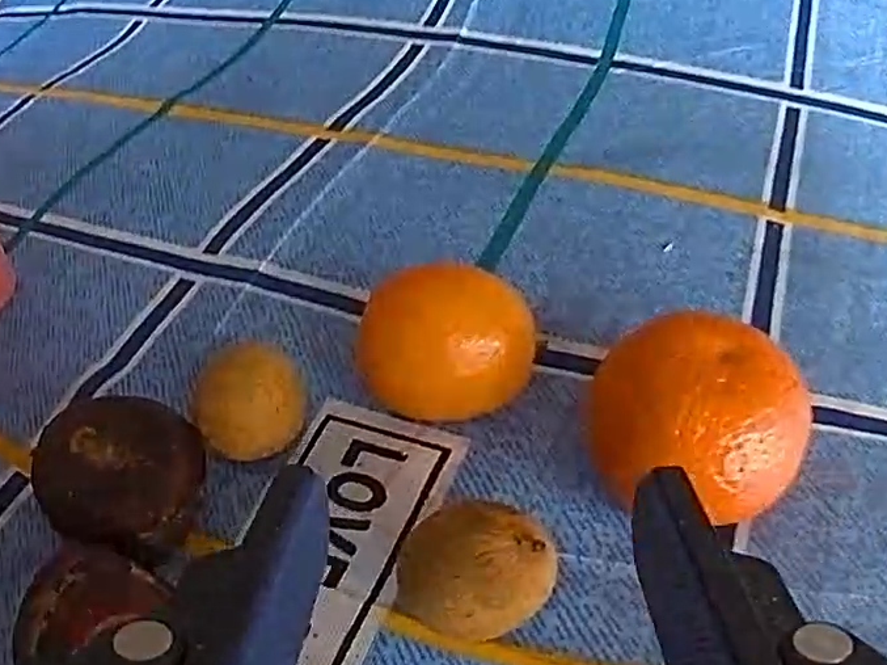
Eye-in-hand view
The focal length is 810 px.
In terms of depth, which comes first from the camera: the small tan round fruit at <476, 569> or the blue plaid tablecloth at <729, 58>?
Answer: The small tan round fruit
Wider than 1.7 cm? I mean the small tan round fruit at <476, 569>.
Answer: Yes
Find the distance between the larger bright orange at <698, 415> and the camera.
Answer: 145 mm
